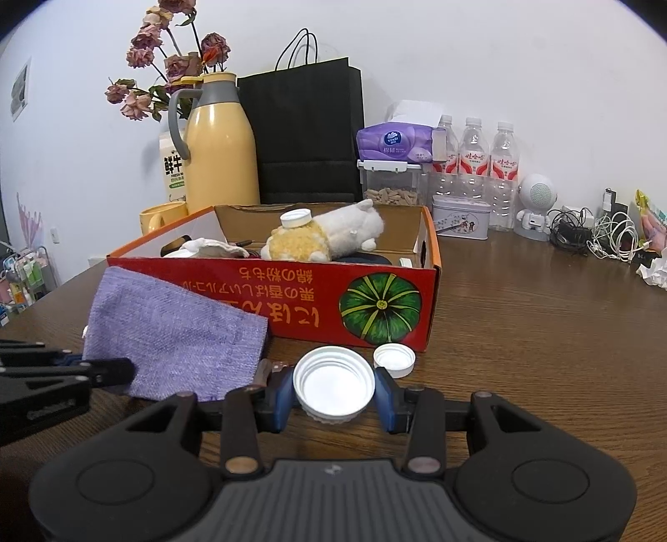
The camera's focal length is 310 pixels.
Operator: The surface at (592, 370) nearer to the lens than the wide white lid at (333, 384)?
Robot: No.
Operator: The smaller white cap at (394, 359) nearer to the lens than the surface at (318, 381)?
Robot: No.
Operator: The surface at (139, 114) nearer to the lens than the surface at (345, 417)?
Robot: No.
